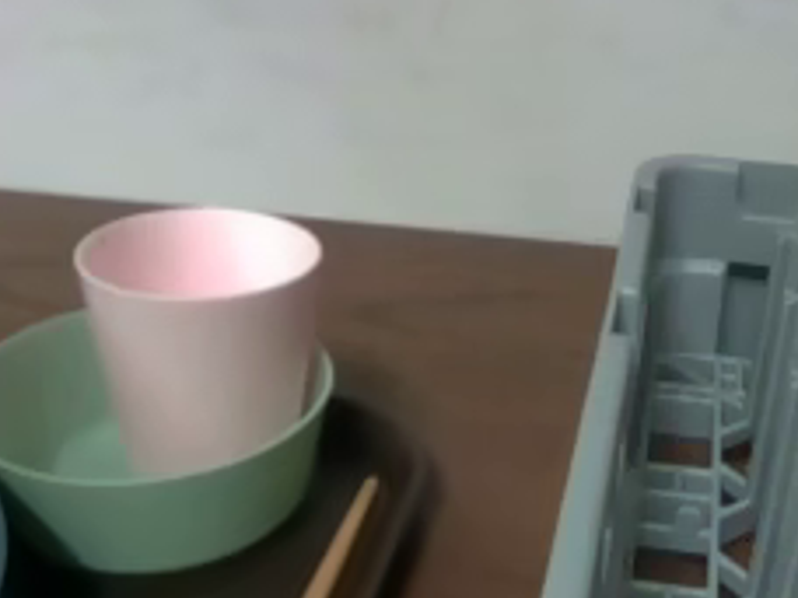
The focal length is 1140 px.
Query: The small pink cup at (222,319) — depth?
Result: 33.6 cm, roughly.
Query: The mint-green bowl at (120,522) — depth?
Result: 33.4 cm, roughly.
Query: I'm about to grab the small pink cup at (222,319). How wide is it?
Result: Around 6.5 cm, I'd say.
